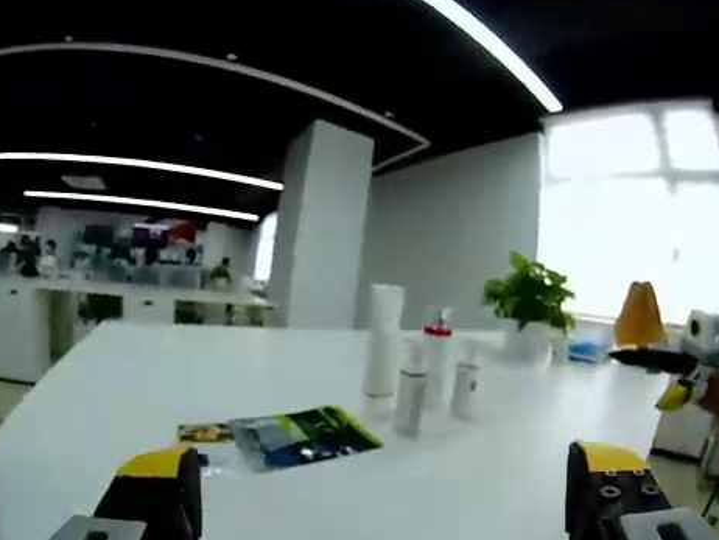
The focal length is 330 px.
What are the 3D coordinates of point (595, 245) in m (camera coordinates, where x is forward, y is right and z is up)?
(2.004, 1.745, 0.226)

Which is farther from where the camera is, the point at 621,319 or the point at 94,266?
the point at 94,266

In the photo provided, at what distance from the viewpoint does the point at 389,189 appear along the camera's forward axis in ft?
13.255

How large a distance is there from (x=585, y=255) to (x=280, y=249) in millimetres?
2718

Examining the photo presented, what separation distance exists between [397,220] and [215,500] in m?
3.773

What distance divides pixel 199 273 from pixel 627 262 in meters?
3.864

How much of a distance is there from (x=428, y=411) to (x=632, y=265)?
2230 mm

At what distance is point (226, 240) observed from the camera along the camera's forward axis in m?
5.481

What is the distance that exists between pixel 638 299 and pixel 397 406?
125.8 cm

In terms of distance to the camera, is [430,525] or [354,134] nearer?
[430,525]

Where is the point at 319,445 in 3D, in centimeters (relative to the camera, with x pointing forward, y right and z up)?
(32.4, -4.6, -19.1)

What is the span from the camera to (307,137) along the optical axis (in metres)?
3.071

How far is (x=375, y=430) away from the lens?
38.3 cm

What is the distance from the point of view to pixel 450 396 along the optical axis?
55.1 centimetres

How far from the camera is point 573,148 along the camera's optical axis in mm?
2180

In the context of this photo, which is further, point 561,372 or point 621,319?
point 621,319

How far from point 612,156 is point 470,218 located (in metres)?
1.458

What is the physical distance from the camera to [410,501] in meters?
0.229

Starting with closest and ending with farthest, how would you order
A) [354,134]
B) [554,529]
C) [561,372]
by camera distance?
[554,529], [561,372], [354,134]

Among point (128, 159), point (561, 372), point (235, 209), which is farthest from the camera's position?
point (235, 209)

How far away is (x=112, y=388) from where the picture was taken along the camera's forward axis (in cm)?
35.8

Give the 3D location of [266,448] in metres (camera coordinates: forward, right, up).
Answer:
(0.298, -0.099, -0.184)

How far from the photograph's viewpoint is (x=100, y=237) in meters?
3.984
